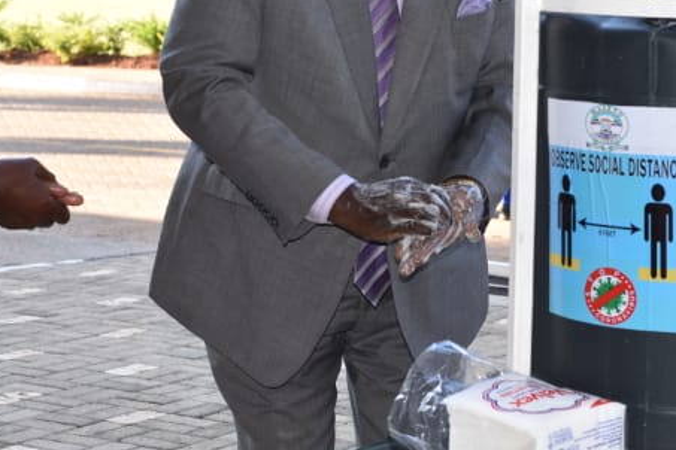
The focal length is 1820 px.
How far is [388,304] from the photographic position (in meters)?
3.84

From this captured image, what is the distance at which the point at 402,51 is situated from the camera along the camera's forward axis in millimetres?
3699

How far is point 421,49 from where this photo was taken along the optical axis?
370 centimetres

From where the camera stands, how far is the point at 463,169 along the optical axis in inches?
143

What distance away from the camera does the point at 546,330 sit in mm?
2972

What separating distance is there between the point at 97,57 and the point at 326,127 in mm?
19824

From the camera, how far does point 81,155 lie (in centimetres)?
1499

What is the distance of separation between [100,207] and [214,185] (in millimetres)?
8728

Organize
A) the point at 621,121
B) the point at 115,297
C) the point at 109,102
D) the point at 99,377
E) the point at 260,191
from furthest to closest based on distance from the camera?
the point at 109,102 > the point at 115,297 > the point at 99,377 > the point at 260,191 > the point at 621,121

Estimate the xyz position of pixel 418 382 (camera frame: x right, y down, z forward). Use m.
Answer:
(0.14, 0.27, 3.10)

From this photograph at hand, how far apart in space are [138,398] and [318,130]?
3836 millimetres

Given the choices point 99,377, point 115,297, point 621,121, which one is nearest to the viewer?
point 621,121

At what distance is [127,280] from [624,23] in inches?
286

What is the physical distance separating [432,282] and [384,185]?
39cm

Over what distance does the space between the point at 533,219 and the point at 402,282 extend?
83cm

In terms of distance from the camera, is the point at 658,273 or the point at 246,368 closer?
the point at 658,273

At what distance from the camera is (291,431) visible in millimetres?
3875

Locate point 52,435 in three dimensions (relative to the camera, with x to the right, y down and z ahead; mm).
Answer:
(-1048, 775, 6788)

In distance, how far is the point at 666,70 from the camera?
271 centimetres

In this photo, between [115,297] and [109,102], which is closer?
[115,297]

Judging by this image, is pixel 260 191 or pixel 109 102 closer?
pixel 260 191

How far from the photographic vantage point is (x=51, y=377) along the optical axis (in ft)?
25.3

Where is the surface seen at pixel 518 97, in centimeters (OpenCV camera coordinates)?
(29, -21, 295)
